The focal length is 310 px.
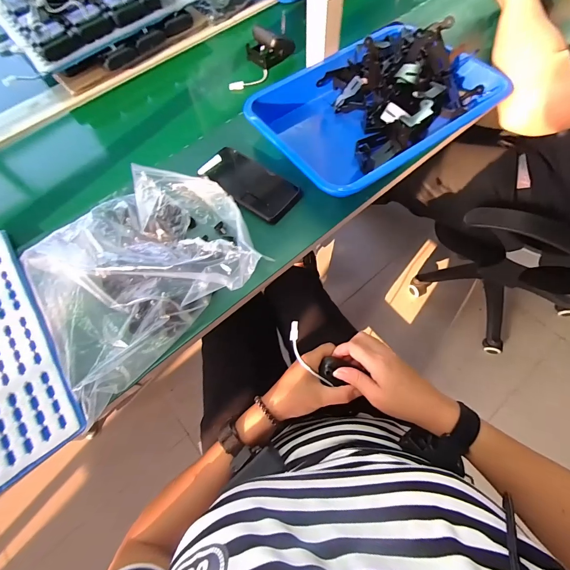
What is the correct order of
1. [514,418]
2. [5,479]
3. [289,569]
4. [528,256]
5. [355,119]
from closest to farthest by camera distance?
[289,569] → [5,479] → [355,119] → [528,256] → [514,418]

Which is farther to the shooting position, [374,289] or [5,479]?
[374,289]

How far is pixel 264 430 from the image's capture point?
1.273 feet

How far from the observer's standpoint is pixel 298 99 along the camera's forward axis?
0.557 m

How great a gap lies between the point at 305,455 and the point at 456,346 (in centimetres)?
93.9

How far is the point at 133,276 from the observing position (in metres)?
0.401

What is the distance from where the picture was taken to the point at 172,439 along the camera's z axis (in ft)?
3.664

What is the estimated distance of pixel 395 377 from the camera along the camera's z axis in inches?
14.09

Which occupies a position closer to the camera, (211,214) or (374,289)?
(211,214)

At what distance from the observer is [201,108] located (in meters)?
0.806

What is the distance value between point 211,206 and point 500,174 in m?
0.666

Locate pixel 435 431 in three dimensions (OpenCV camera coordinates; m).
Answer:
(0.165, 0.161, 0.343)

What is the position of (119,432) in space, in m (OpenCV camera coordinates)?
(-0.563, 0.501, 1.060)

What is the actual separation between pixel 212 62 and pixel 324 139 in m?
0.459

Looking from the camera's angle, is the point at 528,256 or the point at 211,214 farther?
the point at 528,256

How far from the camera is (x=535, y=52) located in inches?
18.44

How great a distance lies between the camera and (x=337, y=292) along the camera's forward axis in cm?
121.9

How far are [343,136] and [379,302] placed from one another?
2.629 feet

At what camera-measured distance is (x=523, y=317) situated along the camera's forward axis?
3.650 ft

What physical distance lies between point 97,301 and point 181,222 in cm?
14.9

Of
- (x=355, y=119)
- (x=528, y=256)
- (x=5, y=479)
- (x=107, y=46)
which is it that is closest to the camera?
(x=5, y=479)

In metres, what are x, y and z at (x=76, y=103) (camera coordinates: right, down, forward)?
(-0.427, -0.372, 0.640)

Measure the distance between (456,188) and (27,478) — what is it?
154.7 cm
